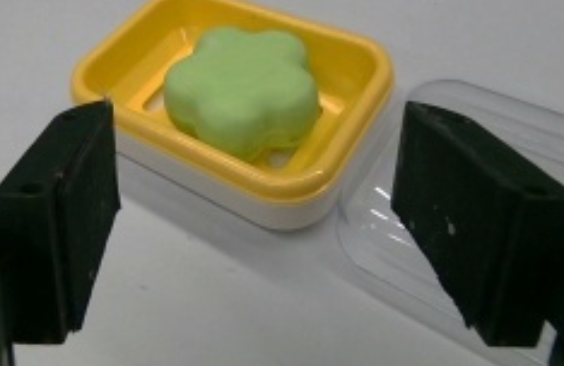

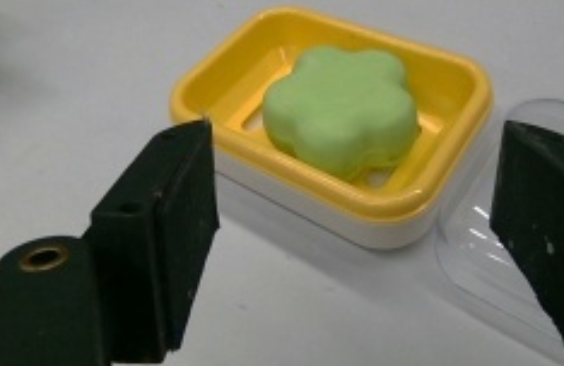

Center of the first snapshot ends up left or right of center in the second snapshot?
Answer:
right
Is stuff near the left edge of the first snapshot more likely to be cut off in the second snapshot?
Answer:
no
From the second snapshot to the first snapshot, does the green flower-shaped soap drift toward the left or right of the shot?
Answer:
left
